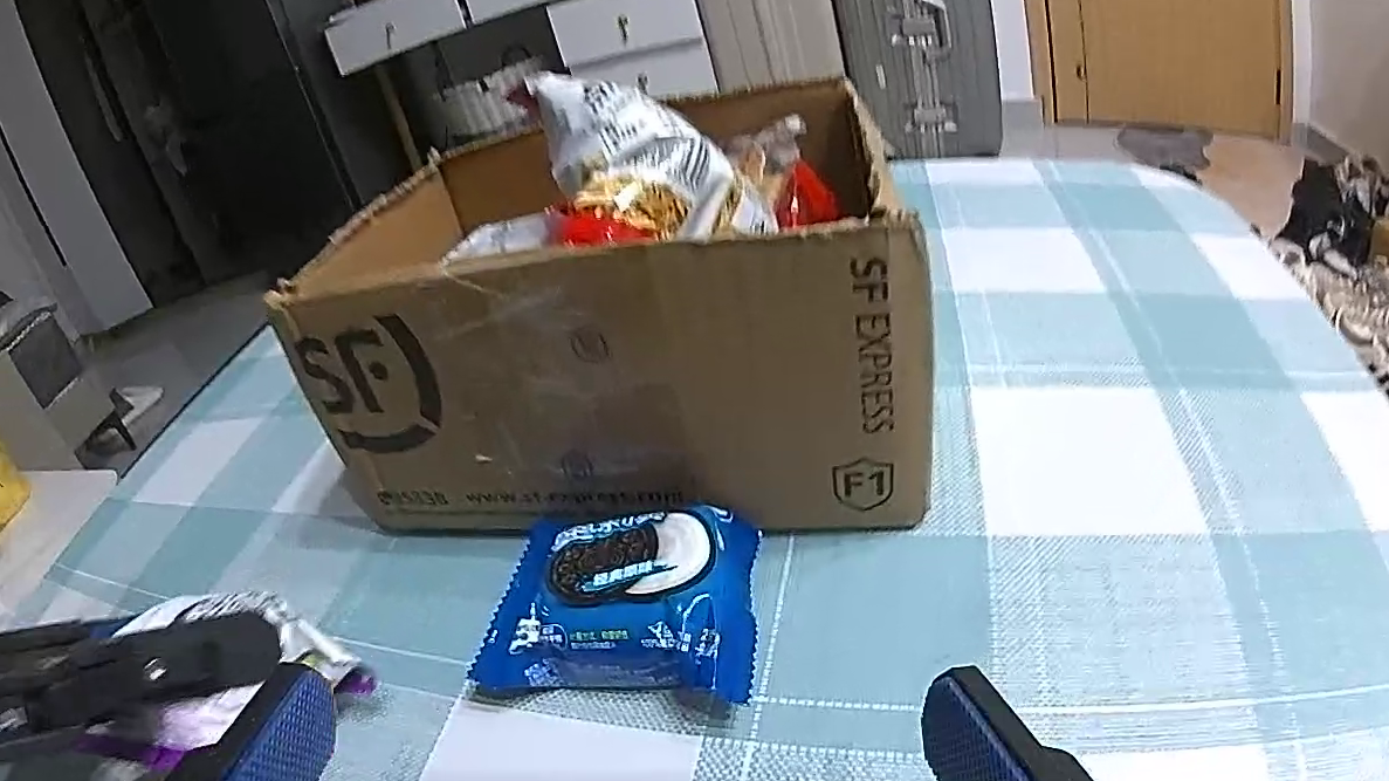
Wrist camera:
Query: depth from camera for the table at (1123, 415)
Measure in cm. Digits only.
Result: 21.2
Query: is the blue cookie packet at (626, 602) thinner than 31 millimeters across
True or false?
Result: false
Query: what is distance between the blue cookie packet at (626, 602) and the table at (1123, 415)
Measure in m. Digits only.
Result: 0.188
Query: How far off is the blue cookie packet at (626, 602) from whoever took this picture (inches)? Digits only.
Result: 7.1
